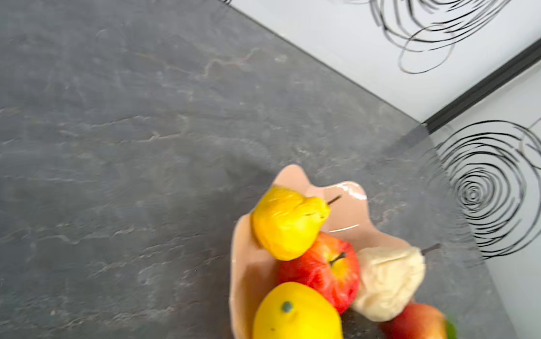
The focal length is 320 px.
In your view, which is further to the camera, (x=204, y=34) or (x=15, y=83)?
(x=204, y=34)

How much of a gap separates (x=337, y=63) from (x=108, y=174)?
536 mm

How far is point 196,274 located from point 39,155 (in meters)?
0.139

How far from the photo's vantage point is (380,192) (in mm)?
520

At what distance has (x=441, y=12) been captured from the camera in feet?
2.032

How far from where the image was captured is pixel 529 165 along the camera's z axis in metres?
0.675

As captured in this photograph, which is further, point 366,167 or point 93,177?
point 366,167

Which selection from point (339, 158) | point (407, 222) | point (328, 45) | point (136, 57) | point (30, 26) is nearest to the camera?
point (30, 26)

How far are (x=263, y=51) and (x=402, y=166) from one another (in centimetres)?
33.5

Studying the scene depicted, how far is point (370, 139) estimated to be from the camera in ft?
1.939

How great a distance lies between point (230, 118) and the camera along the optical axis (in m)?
0.390

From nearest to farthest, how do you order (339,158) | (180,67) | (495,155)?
1. (180,67)
2. (339,158)
3. (495,155)

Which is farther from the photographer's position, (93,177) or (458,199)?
(458,199)

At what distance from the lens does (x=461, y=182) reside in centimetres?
78.8

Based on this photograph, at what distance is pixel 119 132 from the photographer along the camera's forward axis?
0.970 feet

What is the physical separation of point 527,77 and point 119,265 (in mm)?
901

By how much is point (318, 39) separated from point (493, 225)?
1.836 feet

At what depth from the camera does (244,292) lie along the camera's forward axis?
0.242 meters

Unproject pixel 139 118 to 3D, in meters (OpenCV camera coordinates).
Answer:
(-0.120, -0.044, 0.315)

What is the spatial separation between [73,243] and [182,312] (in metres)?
0.088

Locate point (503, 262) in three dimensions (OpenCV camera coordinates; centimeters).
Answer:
(52.4, 19.5, 67.3)

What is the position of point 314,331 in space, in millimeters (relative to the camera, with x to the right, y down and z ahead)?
(29, 97, 201)

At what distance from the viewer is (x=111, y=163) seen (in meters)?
0.277
